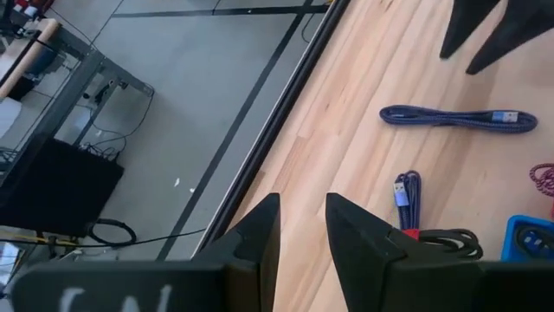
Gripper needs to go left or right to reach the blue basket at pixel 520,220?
right
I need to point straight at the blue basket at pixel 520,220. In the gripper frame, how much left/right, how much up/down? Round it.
right by 20 centimetres, down by 8 centimetres
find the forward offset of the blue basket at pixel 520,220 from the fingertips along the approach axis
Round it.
approximately 11 centimetres
